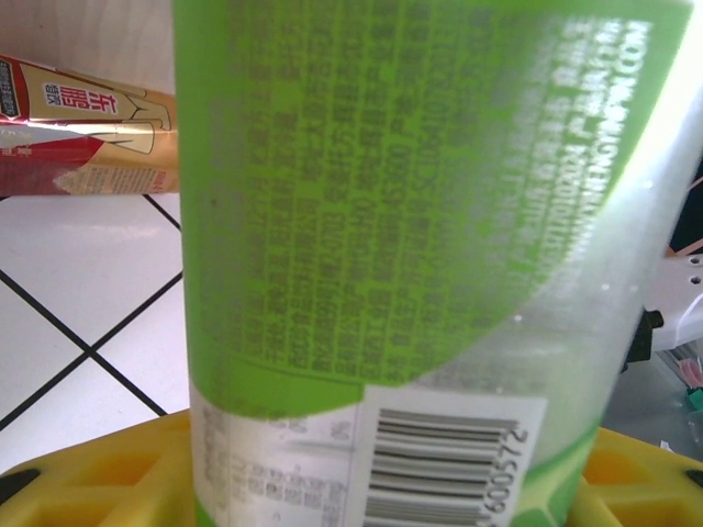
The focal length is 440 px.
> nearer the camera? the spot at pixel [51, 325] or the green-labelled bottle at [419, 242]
The green-labelled bottle at [419, 242]
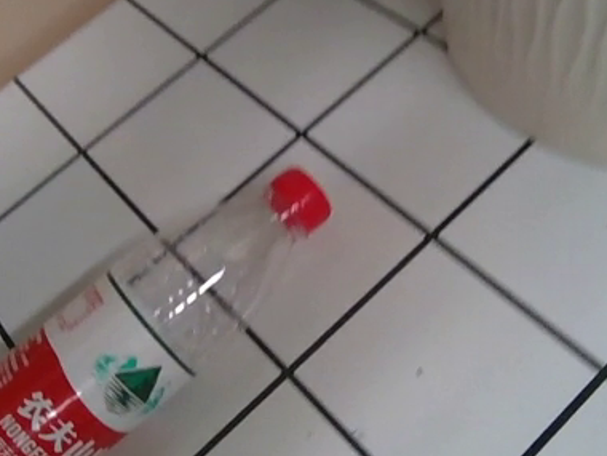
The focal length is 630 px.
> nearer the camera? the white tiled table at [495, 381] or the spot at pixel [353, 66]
The white tiled table at [495, 381]
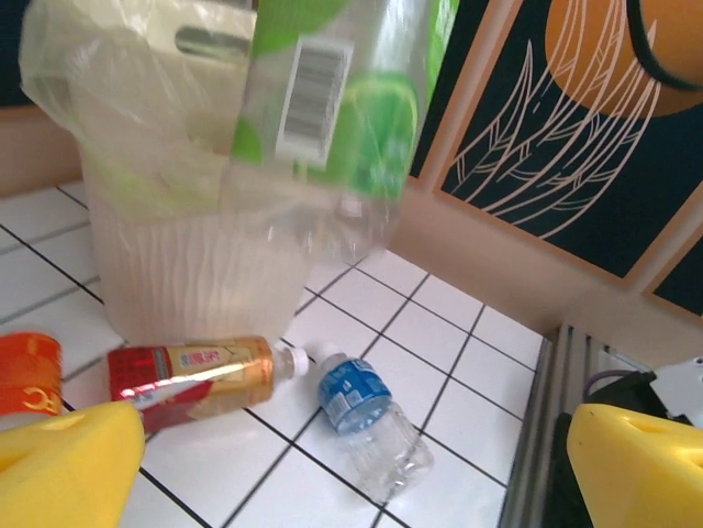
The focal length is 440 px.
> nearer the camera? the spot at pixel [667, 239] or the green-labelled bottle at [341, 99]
The green-labelled bottle at [341, 99]
